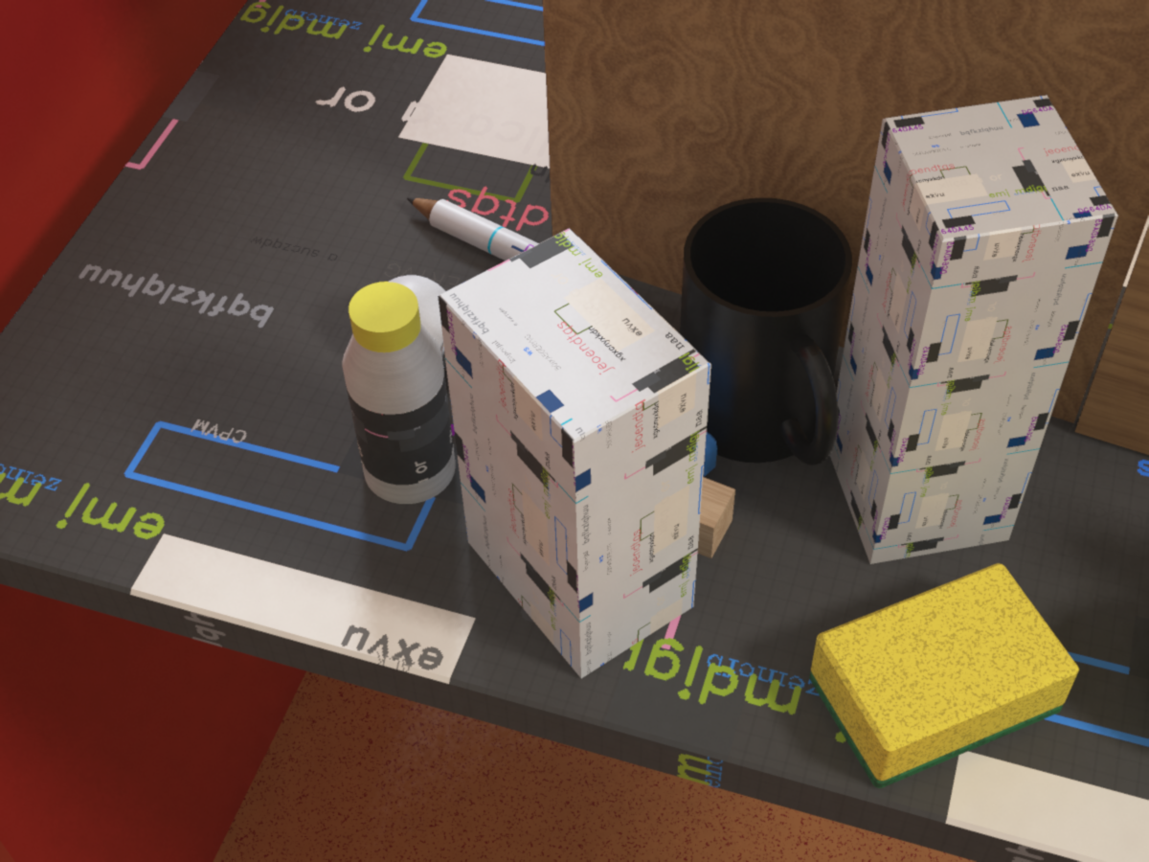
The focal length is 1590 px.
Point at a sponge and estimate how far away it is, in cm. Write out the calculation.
Position in the image: (940, 674)
Edge pixels: (833, 718), (1047, 626)
Size in the image = √((1047 - 833)² + (718 - 626)²) = 233 px
Physical size ≈ 9.8 cm
Depth = focal length × physical size / size in the image = 1590 × 9.8 / 233 = 66.9 cm
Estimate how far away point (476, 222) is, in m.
0.858
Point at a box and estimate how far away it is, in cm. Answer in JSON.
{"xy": [962, 321], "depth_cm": 60.9}
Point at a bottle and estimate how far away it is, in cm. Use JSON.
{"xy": [397, 396], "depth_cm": 69.9}
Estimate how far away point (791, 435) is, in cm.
74.6
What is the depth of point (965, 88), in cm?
66.9
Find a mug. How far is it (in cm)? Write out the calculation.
Position in the image: (767, 346)
Edge pixels: (757, 461), (770, 198)
Size in the image = √((770 - 757)² + (461 - 198)²) = 263 px
Physical size ≈ 12.6 cm
Depth = focal length × physical size / size in the image = 1590 × 12.6 / 263 = 76.2 cm
